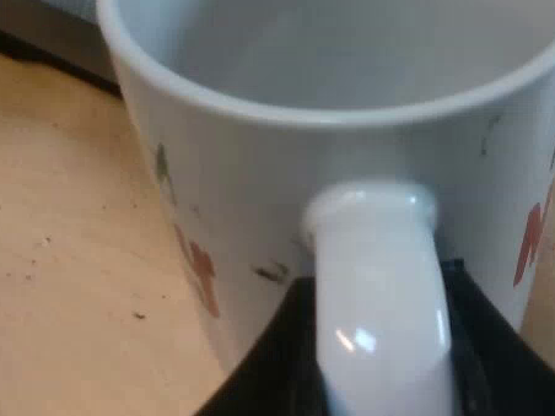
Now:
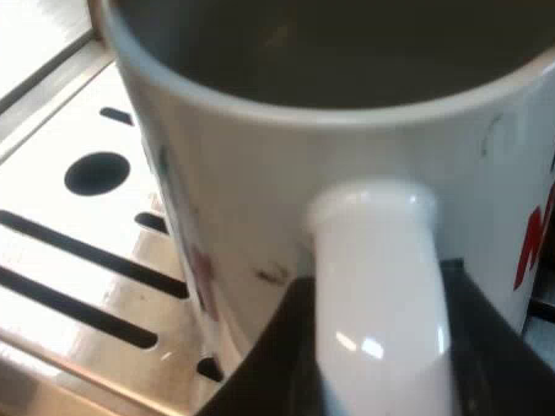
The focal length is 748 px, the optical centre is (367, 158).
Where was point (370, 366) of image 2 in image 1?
moved
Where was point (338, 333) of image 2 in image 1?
moved
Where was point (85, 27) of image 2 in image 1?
out of view
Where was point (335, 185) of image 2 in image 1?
moved
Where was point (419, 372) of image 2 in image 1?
moved
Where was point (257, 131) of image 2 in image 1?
moved
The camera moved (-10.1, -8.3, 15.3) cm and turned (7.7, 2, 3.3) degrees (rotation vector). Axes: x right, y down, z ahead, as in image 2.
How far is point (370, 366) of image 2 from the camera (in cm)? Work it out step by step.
Match in image 1: it moved, so can't triangulate
Estimated depth ≈ 8.5 cm
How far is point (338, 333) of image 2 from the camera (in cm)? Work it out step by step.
Match in image 1: it moved, so can't triangulate
Estimated depth ≈ 8.8 cm
